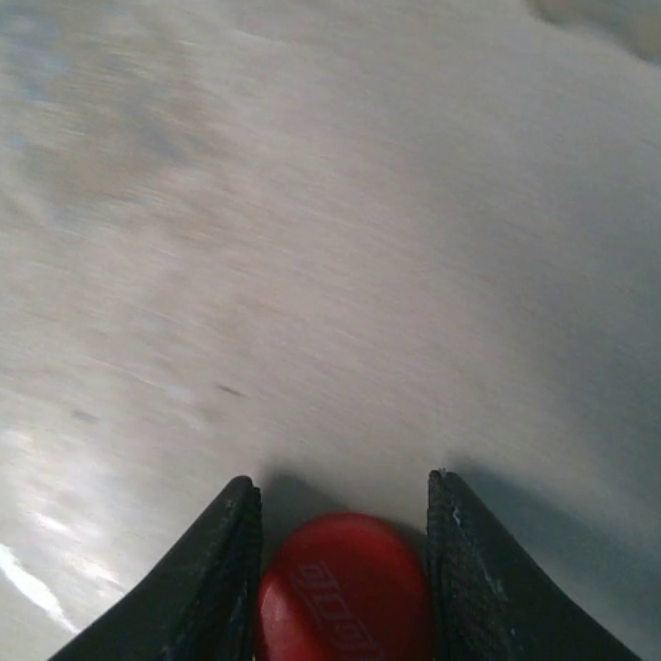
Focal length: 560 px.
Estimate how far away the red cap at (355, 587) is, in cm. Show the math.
Real span ≈ 2.6 cm
Edge pixels: (260, 587), (428, 587)
Apparent span = 428 - 260 = 168 px
Depth = focal length × real span / apparent span = 560 × 2.6 / 168 = 8.7 cm
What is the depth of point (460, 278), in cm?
11.0
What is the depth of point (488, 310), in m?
0.11
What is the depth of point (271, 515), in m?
0.10
